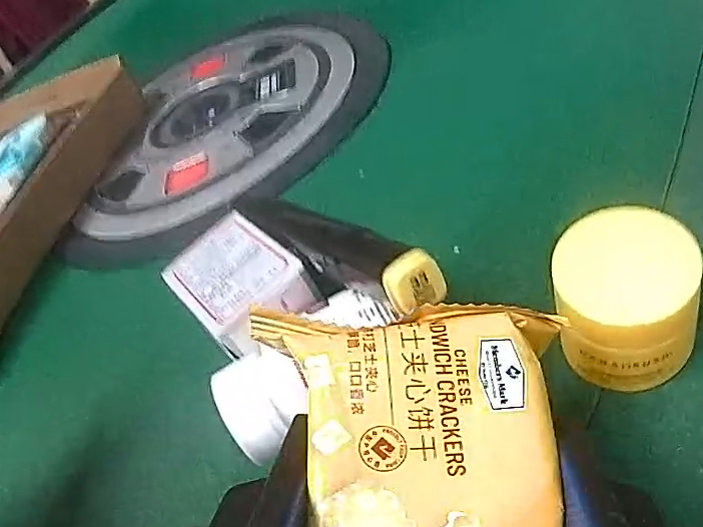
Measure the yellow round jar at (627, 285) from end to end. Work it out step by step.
Real size ≈ 5.0 cm
Edge pixels: (627, 204), (627, 392)
Apparent size = 392 − 204 = 188 px
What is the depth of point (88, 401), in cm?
21.1
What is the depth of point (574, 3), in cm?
31.3
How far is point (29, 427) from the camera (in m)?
0.209
